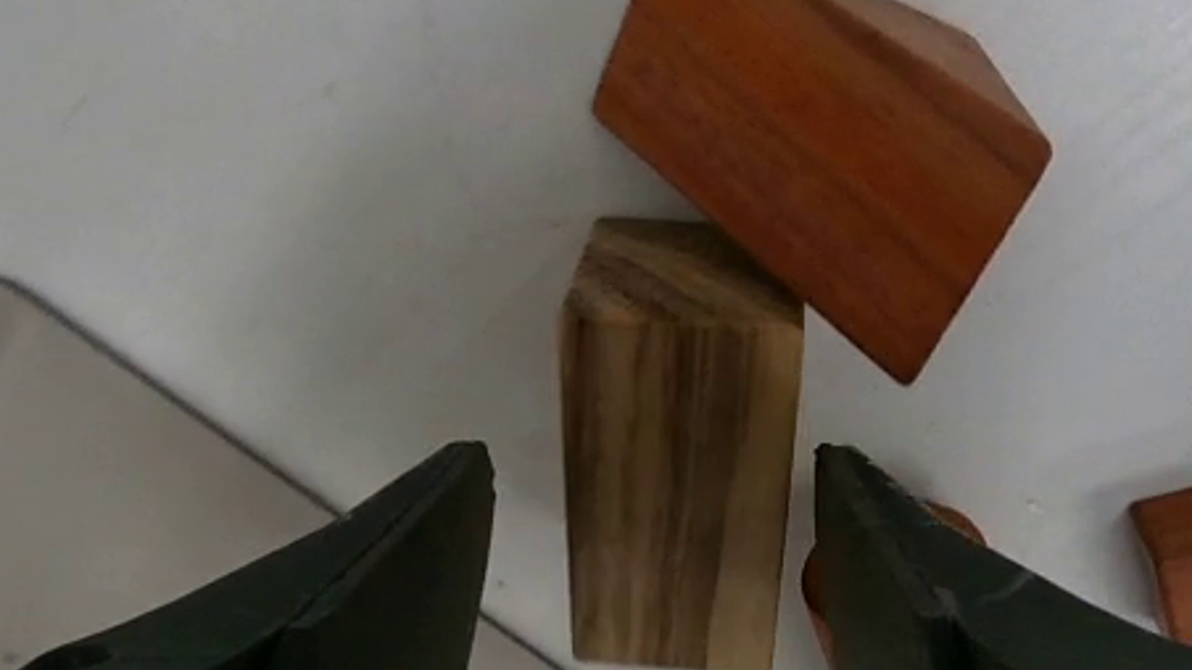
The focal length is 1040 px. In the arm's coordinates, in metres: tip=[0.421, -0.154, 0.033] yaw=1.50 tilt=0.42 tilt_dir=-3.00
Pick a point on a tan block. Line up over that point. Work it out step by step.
Tan block: at (679, 444)
Spot straight below the gripper: (644, 464)
Offset right in the image ≈ 0.006 m
Offset up in the image ≈ 0.013 m
Image right, in the arm's axes = (cos(yaw), sin(yaw)) = (cos(1.50), sin(1.50)) = (0.071, 0.997)
Image up, in the arm's axes = (-sin(yaw), cos(yaw)) = (-0.997, 0.071)
Move = offset right × image right + offset up × image up = 0.006 × (0.071, 0.997) + 0.013 × (-0.997, 0.071) = (-0.013, 0.007) m
Goal = tip + move = (0.421, -0.154) + (-0.013, 0.007) = (0.408, -0.147) m
Length of the move = √((-0.013)² + 0.007²) = 0.015 m
Lined up already (within 0.02 m)? 0.015 < 0.02, so yes
